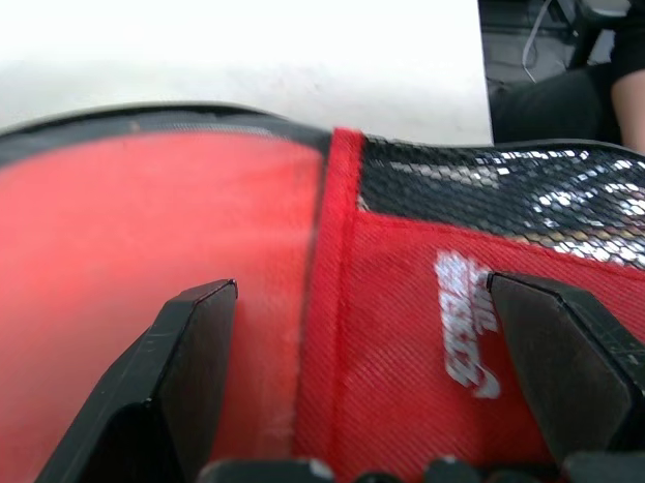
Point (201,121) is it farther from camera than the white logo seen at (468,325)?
Yes.
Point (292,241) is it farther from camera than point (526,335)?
Yes.
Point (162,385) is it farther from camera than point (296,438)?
No.
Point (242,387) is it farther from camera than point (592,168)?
No.
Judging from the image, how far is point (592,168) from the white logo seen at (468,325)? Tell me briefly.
Taking depth into account, point (592,168) and the white logo seen at (468,325) are 7.3 centimeters apart.
